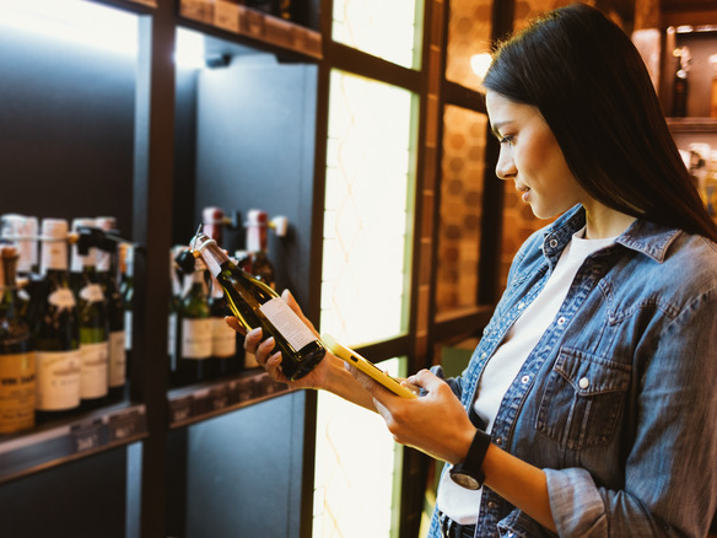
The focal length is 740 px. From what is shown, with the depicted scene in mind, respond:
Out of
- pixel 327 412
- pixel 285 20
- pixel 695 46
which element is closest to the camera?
pixel 285 20

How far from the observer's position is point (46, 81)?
1.80 metres

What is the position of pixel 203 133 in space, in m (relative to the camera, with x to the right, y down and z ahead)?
(-0.46, -0.40, 2.18)

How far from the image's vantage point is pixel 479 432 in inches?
42.9

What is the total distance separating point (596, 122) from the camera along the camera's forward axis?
1.10 metres

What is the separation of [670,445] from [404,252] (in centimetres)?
160

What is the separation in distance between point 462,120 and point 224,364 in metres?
1.91

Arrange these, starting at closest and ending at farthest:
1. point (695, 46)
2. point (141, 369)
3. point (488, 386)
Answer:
point (488, 386)
point (141, 369)
point (695, 46)

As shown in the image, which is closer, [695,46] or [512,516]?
[512,516]

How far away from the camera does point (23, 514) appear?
1789 mm

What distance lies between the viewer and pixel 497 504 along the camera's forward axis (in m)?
1.17

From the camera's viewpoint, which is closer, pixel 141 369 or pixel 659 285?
pixel 659 285

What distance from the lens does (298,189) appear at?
1.99 m

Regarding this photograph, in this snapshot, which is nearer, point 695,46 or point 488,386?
point 488,386

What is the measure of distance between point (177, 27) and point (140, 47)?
114 mm

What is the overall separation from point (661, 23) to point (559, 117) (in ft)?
12.8

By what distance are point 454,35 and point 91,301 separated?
2052 mm

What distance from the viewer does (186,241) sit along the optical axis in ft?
7.28

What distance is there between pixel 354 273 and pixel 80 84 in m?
0.95

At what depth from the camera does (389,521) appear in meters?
2.68

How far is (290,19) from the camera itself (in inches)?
75.5

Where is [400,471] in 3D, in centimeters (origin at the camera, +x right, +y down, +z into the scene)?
(15, 73, 266)

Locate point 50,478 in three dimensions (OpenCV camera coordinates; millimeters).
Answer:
(-789, 537, 1861)
